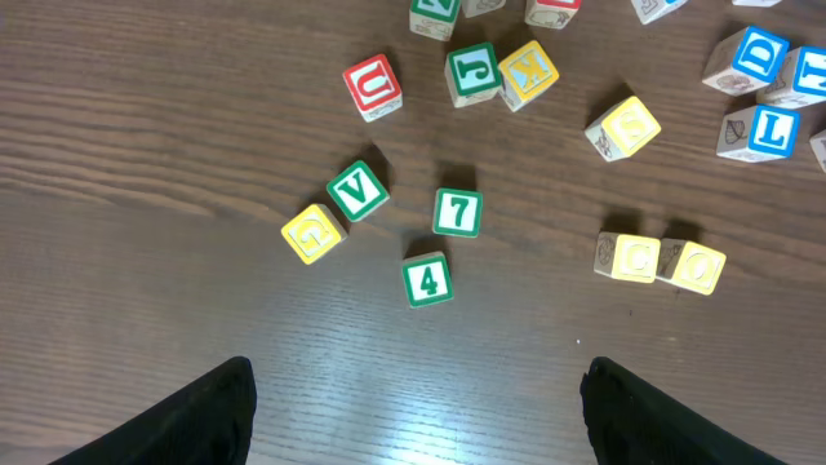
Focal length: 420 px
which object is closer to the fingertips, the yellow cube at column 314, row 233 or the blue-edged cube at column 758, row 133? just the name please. the yellow cube
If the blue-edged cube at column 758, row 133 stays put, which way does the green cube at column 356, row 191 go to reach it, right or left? right
